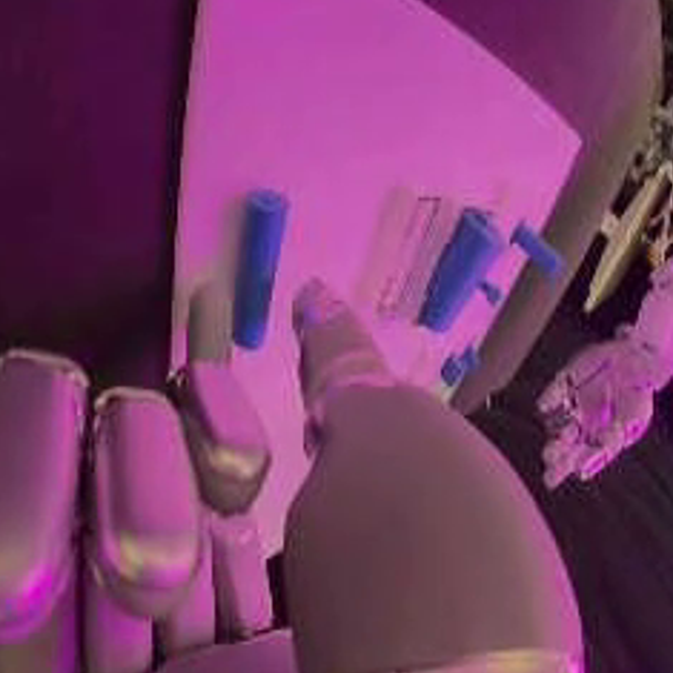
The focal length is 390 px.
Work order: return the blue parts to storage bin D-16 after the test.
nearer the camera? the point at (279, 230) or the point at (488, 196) the point at (279, 230)
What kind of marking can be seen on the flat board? There are thin dark lines on it, including a narrow outlined strip.
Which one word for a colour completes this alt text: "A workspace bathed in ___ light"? Pink
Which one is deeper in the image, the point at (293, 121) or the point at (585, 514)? the point at (585, 514)
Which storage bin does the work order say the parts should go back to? The parts should go back to storage bin D-16.
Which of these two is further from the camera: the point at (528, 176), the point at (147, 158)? the point at (528, 176)
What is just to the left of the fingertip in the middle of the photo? A blue cylinder is just to the left of the fingertip.
